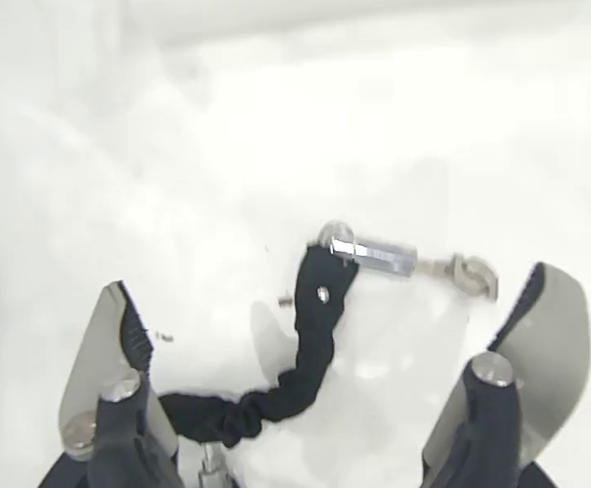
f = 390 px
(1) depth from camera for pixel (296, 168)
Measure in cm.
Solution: approximately 25 cm
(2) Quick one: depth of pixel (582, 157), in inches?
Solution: approximately 9 in
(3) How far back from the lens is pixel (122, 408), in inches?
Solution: approximately 3 in
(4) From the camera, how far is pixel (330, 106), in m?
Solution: approximately 0.25 m
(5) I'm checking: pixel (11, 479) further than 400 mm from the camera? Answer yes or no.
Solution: no
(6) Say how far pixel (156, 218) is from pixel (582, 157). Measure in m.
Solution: approximately 0.26 m
